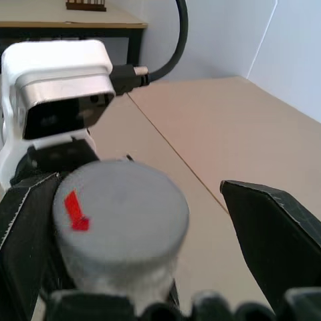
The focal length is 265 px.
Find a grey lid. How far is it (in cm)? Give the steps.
Pixel: (119, 201)
Edge pixels: (54, 218), (187, 207)
Span in pixels = √((187 - 54)² + (218 - 207)²) = 133 px
Actual span ≈ 4.4 cm
Distance from the camera = focal length · actual span / span in pixels = 265 · 4.4 / 133 = 8.8 cm
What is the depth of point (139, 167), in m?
0.101
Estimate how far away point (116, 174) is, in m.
0.098
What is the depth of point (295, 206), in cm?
7.0
